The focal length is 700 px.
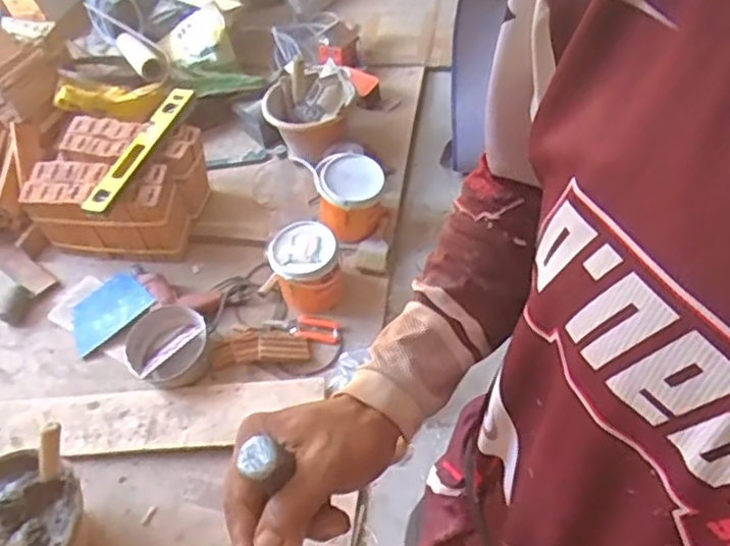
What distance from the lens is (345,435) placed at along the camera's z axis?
0.399 metres

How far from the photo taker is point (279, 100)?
6.079 ft

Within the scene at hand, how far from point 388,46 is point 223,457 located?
1.371 metres

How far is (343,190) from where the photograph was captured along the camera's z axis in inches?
65.67

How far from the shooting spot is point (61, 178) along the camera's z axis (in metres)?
1.681

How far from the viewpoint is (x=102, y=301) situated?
5.616 ft

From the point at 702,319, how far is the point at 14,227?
191.9 cm

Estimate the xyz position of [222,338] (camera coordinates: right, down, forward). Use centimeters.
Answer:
(-32.9, 15.2, 162.0)

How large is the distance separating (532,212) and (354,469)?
20.5cm

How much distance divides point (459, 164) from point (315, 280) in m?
0.521

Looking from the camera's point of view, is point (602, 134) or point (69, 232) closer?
point (602, 134)

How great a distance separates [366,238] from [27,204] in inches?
31.73

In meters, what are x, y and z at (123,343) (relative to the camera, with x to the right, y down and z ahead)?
(-0.566, 0.166, 1.646)

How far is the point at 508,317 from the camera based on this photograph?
18.60 inches

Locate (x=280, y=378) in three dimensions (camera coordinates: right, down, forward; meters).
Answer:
(-0.185, 0.232, 1.540)

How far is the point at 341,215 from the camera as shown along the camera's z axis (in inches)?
66.95

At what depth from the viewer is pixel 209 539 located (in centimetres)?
139.8

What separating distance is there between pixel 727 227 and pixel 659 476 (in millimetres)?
103

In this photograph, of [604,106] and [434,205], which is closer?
[604,106]

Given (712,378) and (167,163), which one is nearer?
(712,378)

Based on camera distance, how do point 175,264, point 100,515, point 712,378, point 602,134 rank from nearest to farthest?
point 712,378 → point 602,134 → point 100,515 → point 175,264

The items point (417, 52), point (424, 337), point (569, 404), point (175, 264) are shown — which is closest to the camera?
point (569, 404)

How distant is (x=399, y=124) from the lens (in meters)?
2.016
